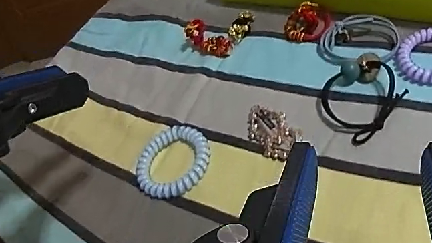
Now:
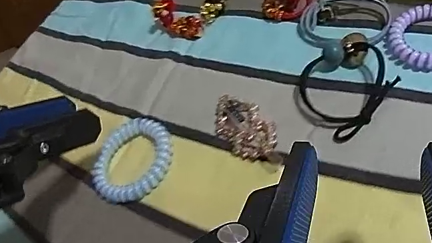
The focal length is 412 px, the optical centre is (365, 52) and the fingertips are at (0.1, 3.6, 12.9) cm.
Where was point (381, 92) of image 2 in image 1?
[391, 103]
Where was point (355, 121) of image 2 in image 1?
[369, 127]
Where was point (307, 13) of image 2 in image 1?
[326, 35]
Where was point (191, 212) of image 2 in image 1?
[228, 205]
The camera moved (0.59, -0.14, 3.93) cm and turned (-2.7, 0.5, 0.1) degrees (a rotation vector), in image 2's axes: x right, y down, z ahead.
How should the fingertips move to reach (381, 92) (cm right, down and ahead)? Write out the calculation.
In image 1: (391, 103)
Lens distortion: small
With the camera's turn undone = (391, 103) rotated by (2.7, -0.5, -0.1) degrees = (387, 83)
Disparity in y = 83 - 92 = -9 px, too small to triangulate
Depth: about 21.4 cm
Right of the camera = (x - centre x) * depth / focal length = (381 - 365) * 21.4 / 412 = 0.8 cm
Down from the camera = (y - centre y) * depth / focal length = (92 - 52) * 21.4 / 412 = 2.1 cm
From the fingertips = (right, down, depth) - fingertips = (0.8, 2.1, 21.4) - (0.1, 3.6, 12.9) = (0.7, -1.5, 8.5) cm
Would the fingertips close on that exact spot? no
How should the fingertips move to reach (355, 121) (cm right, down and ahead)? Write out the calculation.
In image 1: (369, 127)
Lens distortion: small
With the camera's turn undone = (369, 127) rotated by (2.7, -0.5, -0.1) degrees = (366, 107)
Disparity in y = 107 - 121 = -14 px
Pixels from centre = 107 - 52 = 55 px
Depth = (focal length * move down - pixels from centre * move ahead) / disparity = (412 * (-0.14) - 55 * 3.93) / (-14) = (-57.68 - 216.15) / (-14) = -273.83 / (-14) = 19.6 cm
Right of the camera = (x - centre x) * depth / focal length = (355 - 365) * 19.6 / 412 = -0.5 cm
Down from the camera = (y - centre y) * depth / focal length = (121 - 52) * 19.6 / 412 = 3.3 cm
From the fingertips = (right, down, depth) - fingertips = (-0.5, 3.3, 19.6) - (0.1, 3.6, 12.9) = (-0.6, -0.3, 6.7) cm
Would the fingertips close on that exact spot? no
